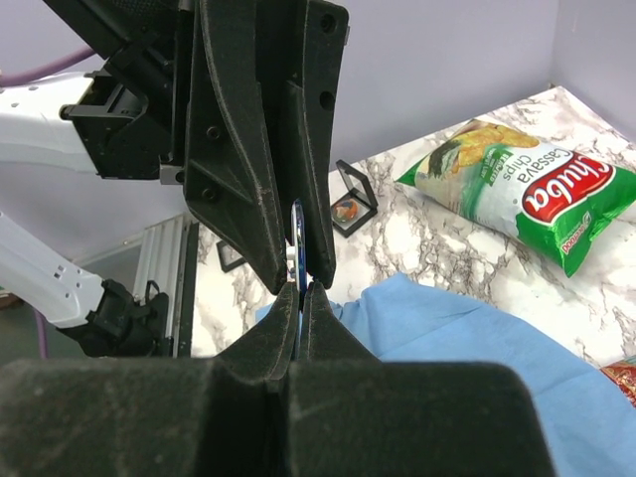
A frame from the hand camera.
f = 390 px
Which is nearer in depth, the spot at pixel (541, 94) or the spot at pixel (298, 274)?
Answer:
spot at pixel (298, 274)
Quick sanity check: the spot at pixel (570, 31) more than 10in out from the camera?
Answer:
yes
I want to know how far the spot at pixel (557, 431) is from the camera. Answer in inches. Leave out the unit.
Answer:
12.7
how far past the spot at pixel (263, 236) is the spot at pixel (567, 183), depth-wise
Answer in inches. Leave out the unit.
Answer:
11.7
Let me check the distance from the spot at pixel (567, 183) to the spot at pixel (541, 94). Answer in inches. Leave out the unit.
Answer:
12.3
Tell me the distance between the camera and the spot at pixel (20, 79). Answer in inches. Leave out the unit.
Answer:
11.3
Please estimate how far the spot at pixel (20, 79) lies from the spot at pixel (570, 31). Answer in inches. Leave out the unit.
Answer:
28.9
